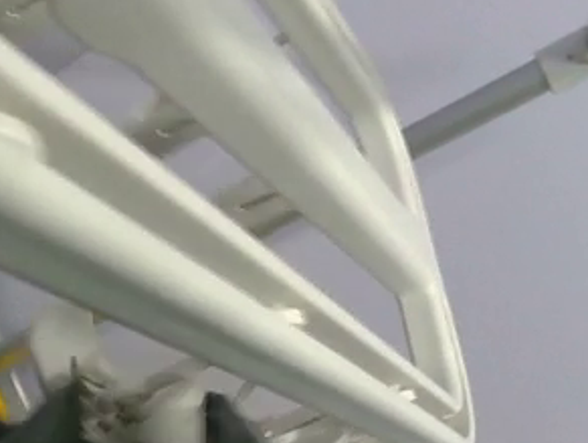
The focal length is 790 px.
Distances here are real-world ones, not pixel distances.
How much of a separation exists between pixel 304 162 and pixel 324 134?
0.037 feet

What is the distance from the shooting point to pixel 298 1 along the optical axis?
0.210m

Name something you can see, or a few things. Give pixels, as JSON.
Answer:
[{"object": "small white clip", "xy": [136, 413]}]

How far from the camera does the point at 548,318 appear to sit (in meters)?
0.650

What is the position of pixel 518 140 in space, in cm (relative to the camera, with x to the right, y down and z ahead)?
(16.9, -6.0, 65.2)

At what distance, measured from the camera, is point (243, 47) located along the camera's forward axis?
145 millimetres

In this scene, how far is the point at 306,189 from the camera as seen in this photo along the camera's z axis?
187mm

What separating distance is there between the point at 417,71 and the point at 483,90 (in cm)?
19.9

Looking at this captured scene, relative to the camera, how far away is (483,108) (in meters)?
0.473

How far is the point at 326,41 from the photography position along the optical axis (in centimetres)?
22.7

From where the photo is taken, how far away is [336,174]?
7.60 inches

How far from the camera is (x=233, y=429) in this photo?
0.117m

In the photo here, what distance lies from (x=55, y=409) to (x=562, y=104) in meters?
0.584

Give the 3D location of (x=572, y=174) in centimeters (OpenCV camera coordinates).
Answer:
(20.8, -3.3, 64.3)
